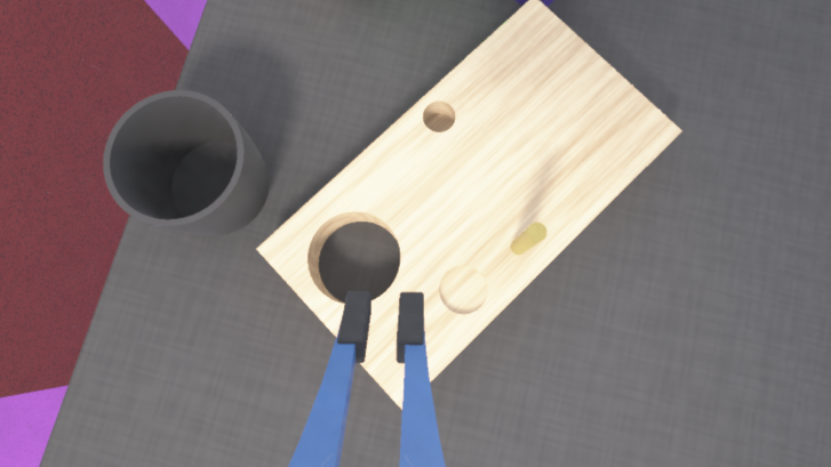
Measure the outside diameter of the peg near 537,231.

0.3 inches

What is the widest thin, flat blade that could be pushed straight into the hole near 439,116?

0.7 inches

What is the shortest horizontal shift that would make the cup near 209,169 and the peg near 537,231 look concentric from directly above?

6.9 inches

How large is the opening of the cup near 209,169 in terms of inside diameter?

2.4 inches

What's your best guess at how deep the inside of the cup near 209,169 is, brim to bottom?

2.5 inches

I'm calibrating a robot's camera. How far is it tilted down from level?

82 deg

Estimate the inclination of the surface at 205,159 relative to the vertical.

90 deg

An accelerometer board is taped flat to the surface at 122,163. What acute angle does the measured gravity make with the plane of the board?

1 deg

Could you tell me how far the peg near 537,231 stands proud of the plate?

2.2 inches

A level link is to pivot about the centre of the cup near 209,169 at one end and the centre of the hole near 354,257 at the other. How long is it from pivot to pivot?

3.8 inches

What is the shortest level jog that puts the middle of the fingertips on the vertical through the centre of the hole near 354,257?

1.5 inches

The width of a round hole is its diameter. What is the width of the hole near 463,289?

1.0 inches

